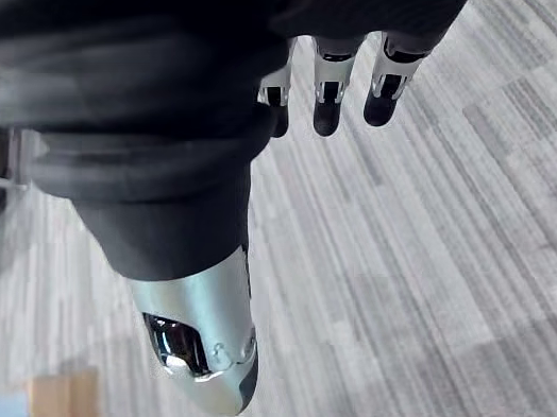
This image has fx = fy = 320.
Which lies at a shorter distance from the camera: the point at (137, 105) or the point at (112, 292)?
Answer: point at (137, 105)
which one is more distant the point at (291, 314) or the point at (236, 322)
Answer: point at (291, 314)
Can you tell how far the point at (556, 262) is from the camera in mm? Number only.
Answer: 490
200 millimetres: is the point at (399, 319) farther than that from the camera? True or false?
Answer: true
Report the depth value at the point at (357, 296). (in mm) Number only.
Answer: 647
